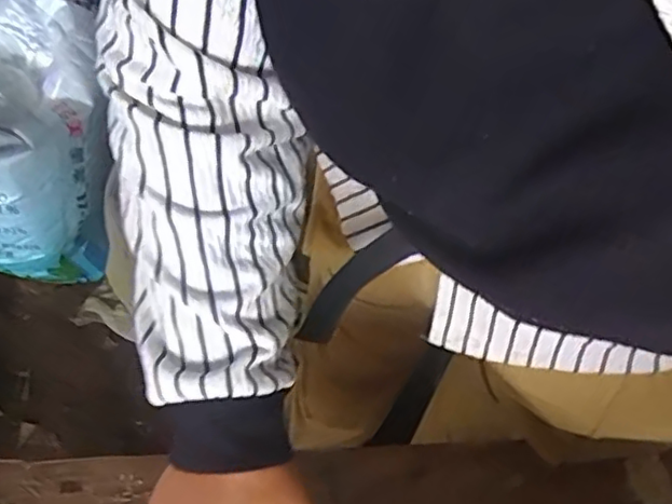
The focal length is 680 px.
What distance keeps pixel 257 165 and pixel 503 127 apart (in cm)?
16.4

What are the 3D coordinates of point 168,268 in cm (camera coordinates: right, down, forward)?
(-9.4, 0.9, 37.3)

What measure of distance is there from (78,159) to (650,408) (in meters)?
1.008

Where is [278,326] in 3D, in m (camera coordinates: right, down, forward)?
(-0.033, 0.043, 0.381)

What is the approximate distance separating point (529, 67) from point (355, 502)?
1.345 ft

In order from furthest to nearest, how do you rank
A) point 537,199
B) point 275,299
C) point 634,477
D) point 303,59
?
point 634,477 > point 275,299 > point 303,59 > point 537,199

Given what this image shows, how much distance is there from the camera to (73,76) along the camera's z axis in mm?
1229

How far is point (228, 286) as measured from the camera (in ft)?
1.198

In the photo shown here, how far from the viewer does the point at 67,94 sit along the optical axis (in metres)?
1.224

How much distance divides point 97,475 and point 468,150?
0.399 metres

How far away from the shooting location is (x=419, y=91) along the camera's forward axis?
0.230 meters

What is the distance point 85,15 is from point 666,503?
48.72 inches

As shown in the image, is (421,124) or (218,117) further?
(218,117)

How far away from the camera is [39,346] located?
1311mm

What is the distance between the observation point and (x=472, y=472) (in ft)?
1.909

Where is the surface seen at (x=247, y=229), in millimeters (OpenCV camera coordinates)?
(-48, -12, 362)

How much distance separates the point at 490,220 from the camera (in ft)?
0.841

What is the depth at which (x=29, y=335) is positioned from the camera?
4.332 ft

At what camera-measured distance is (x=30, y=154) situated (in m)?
1.155

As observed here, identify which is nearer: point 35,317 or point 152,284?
point 152,284

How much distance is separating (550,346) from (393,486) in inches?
6.83

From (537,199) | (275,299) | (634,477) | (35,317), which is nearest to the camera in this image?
(537,199)
